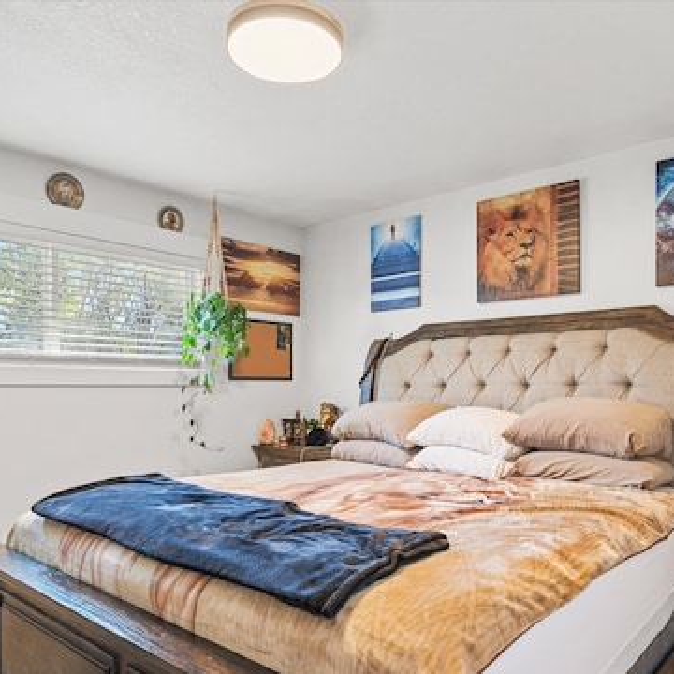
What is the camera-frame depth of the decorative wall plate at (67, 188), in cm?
319.1
